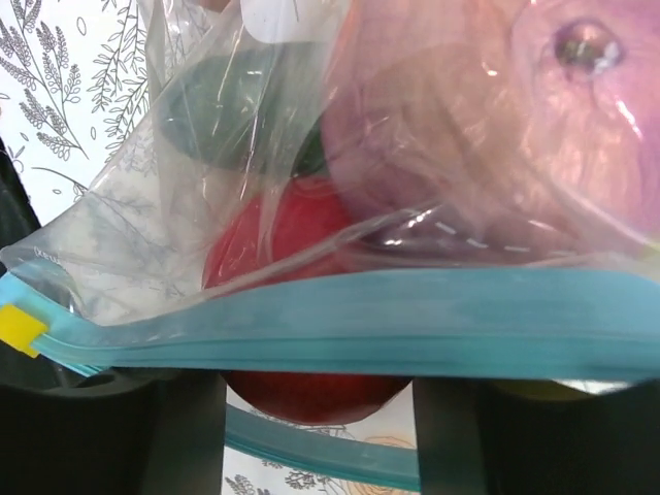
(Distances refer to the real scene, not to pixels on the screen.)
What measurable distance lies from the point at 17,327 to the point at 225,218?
7.9cm

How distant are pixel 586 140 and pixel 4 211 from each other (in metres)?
0.262

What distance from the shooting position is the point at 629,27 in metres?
0.146

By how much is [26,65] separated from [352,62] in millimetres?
154

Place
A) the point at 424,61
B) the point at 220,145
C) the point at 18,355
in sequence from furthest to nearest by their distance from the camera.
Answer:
the point at 18,355
the point at 220,145
the point at 424,61

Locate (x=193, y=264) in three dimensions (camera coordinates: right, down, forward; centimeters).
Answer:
(-5.8, 0.5, 17.2)

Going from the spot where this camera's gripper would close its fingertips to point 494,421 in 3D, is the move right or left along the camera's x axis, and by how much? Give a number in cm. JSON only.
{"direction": "right", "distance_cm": 3.3}

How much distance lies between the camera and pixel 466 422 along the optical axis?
9.3 centimetres

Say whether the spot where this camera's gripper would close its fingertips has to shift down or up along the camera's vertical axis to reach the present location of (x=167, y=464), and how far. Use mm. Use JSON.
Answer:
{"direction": "down", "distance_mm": 25}

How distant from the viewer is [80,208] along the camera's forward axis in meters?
0.186

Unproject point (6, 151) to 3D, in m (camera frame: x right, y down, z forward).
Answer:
(-0.155, -0.048, 0.192)

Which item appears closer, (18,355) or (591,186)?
(591,186)

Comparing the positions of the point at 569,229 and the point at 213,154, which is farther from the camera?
the point at 213,154

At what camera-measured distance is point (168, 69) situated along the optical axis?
174 millimetres

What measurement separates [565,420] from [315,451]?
136mm

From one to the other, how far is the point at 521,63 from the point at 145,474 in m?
0.171

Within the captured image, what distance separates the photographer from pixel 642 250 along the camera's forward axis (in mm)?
150

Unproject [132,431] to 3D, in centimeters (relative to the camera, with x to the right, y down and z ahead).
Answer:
(-3.4, 3.1, 6.9)

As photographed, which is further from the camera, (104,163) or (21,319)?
(104,163)

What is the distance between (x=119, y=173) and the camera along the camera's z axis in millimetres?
182

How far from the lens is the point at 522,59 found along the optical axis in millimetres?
150

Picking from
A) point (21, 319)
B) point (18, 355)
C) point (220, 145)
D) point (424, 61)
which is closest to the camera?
point (21, 319)

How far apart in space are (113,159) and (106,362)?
0.400ft

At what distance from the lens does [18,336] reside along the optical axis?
110 millimetres

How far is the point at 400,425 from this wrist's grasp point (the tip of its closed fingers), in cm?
7.1

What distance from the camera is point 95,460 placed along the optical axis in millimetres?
61

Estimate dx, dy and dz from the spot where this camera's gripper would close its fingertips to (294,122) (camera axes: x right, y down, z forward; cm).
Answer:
(-1.3, -7.0, 1.1)
